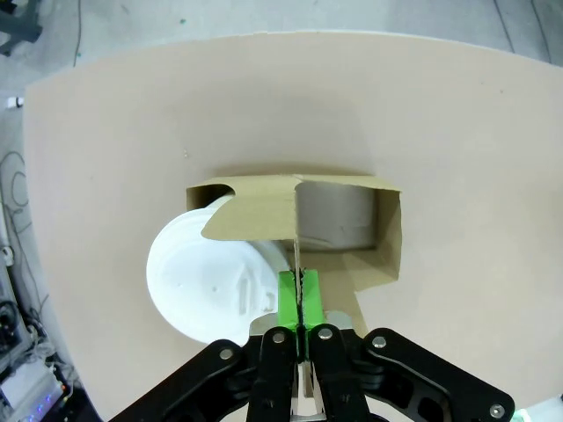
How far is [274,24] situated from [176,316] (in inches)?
45.94

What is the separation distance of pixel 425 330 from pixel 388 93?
0.295 m

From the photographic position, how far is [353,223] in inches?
13.52

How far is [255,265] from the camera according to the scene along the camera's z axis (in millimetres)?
180

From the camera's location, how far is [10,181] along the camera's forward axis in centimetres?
137.9

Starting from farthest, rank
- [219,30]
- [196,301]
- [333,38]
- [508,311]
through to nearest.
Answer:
[219,30]
[508,311]
[333,38]
[196,301]

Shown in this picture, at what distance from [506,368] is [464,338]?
13.2cm

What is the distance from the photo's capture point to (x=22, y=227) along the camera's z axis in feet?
4.734

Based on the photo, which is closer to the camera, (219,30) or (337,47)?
(337,47)

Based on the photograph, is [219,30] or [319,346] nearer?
[319,346]

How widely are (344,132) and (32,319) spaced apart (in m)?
2.272

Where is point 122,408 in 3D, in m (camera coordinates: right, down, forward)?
(-0.275, 0.334, 0.433)

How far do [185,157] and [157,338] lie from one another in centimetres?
24.7

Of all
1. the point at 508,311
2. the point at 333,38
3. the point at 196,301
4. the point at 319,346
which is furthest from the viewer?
the point at 508,311

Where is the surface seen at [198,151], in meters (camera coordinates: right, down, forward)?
(-0.091, -0.070, 0.336)

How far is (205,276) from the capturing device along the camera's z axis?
18.5 cm

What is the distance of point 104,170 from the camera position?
34.6 centimetres

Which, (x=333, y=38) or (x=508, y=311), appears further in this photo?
(x=508, y=311)

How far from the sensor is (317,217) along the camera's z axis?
34.4 cm

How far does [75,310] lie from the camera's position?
39.5 centimetres

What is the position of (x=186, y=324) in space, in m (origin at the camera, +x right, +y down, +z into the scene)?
(-0.062, 0.071, 0.193)

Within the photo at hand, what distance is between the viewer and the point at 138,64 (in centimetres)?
31.7

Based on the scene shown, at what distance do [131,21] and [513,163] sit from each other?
1456 mm
